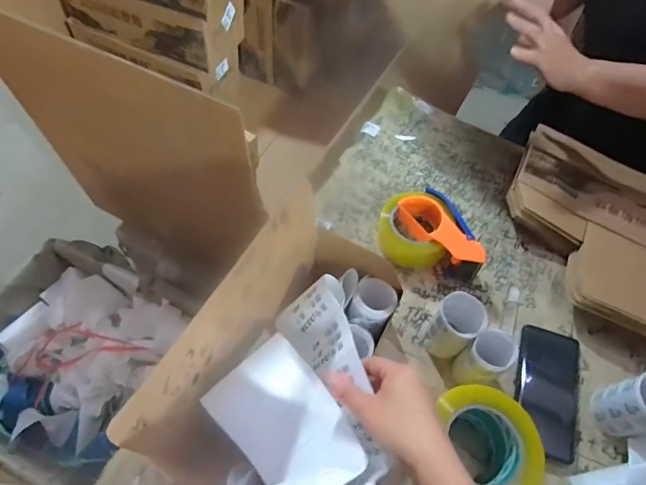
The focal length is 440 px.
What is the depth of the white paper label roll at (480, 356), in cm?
54.4
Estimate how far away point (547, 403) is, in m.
0.56
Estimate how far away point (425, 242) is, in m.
0.63
